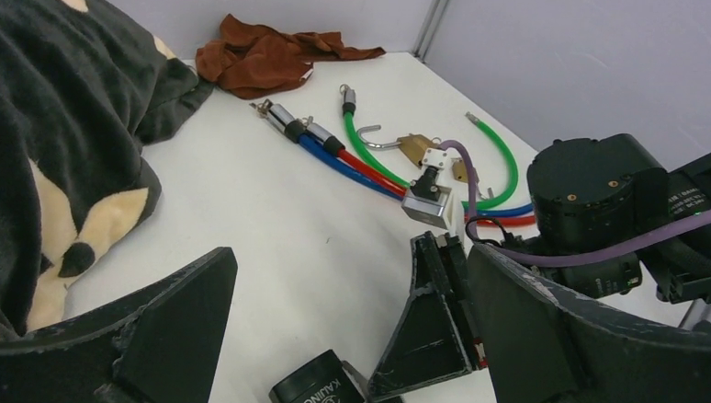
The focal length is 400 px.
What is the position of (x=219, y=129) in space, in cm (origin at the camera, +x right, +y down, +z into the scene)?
(-17.5, -9.3, 51.1)

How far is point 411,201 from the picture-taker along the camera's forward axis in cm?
34.0

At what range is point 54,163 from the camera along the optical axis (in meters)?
0.274

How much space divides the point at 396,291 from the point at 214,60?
1.276 feet

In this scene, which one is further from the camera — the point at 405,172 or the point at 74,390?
the point at 405,172

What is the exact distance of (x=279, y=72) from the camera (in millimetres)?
634

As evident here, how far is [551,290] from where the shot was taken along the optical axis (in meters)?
0.098

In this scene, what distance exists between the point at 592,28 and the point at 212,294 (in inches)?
32.08

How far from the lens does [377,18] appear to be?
32.88 inches

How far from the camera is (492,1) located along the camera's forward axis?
2.695 ft

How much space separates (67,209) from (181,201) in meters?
0.127

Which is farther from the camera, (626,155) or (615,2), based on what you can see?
(615,2)

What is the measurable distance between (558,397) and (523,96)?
84.2 centimetres

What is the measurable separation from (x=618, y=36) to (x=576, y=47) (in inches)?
2.69

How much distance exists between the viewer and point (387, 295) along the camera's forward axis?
0.400 m

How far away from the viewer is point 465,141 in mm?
682

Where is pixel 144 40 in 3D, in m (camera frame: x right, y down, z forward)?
(-0.229, -0.174, 0.431)

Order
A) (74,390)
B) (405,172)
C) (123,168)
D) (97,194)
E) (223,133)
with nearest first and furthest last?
(74,390) < (97,194) < (123,168) < (223,133) < (405,172)

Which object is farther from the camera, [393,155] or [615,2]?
[615,2]

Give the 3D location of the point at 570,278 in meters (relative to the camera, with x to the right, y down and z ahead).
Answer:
(0.142, 0.051, 0.258)

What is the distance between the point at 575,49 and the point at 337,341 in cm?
69.6

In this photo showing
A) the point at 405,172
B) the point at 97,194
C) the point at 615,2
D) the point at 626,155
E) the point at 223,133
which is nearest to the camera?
the point at 626,155

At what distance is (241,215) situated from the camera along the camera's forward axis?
0.419m
